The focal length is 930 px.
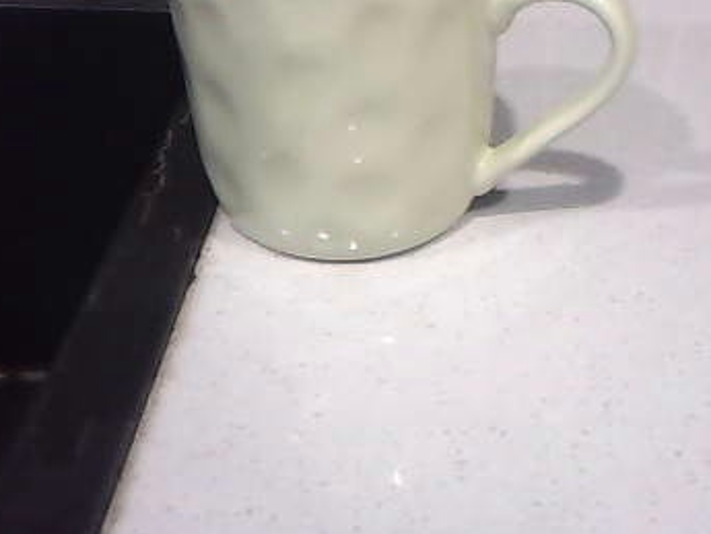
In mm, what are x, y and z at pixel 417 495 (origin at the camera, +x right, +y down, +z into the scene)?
(14, 49, 205)

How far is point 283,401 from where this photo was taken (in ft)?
0.751

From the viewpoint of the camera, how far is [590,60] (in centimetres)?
37.0

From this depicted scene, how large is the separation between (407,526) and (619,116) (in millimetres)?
192

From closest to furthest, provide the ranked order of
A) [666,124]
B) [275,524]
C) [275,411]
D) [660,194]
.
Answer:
[275,524]
[275,411]
[660,194]
[666,124]

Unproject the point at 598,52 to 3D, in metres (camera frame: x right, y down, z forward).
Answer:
(0.100, -0.089, 0.376)

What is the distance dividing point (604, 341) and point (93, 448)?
0.124m

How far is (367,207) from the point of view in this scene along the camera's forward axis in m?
0.256

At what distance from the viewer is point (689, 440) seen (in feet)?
0.697

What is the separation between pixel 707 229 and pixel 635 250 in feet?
0.088

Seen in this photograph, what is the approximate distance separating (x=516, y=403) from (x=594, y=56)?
7.81 inches

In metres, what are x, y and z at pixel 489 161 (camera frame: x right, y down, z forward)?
(0.039, -0.031, 0.269)

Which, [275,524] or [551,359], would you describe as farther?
[551,359]

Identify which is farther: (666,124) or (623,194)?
(666,124)

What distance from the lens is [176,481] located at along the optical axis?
0.696 ft

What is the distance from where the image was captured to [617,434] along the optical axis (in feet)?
0.705

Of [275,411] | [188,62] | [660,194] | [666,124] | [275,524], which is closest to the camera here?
[275,524]

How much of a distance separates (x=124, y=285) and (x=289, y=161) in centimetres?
5.4

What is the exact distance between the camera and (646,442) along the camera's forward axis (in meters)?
0.213

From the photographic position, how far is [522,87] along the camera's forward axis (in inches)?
13.89

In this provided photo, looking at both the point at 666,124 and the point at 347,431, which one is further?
the point at 666,124

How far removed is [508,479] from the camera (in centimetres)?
20.7

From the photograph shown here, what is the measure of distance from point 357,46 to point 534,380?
3.64 inches
